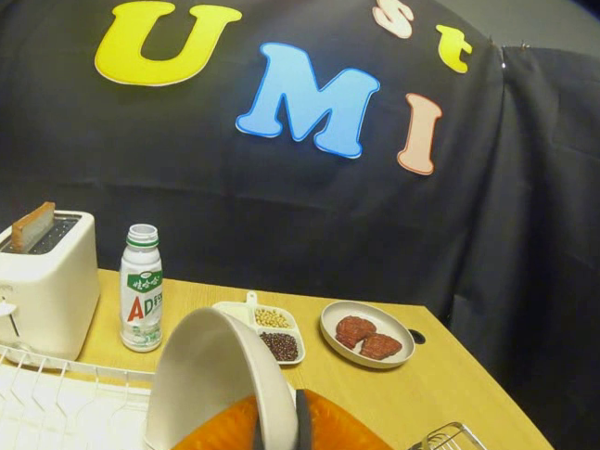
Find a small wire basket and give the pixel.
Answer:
[451, 447]

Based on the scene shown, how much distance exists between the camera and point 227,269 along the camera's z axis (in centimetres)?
78.5

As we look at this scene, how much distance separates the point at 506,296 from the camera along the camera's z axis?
2.897ft

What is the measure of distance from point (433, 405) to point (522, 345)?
2.274ft

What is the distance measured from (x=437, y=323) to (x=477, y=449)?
1.463 ft

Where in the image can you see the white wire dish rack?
(1, 393)

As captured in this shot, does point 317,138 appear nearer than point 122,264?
No

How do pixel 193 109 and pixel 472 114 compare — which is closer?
pixel 193 109

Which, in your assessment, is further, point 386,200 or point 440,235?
point 440,235

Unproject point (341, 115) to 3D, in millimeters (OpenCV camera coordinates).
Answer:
(113, -343, 768)

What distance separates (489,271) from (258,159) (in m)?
0.902

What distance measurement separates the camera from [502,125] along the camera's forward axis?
949 mm

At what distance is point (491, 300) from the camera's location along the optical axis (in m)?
0.925

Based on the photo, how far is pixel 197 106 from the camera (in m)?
0.636

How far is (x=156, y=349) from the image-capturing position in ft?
1.165

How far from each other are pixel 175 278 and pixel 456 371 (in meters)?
0.724

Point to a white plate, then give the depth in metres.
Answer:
(210,375), 0.177 metres

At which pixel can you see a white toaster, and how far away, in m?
[38, 291], 0.215 m

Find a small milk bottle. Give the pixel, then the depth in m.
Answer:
[141, 300], 0.316 m

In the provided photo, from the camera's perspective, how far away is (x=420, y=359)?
52.5 cm

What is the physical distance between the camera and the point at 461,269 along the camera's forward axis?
3.427 ft

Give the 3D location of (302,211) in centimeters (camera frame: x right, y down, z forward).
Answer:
(0.8, -4.3, 81.3)
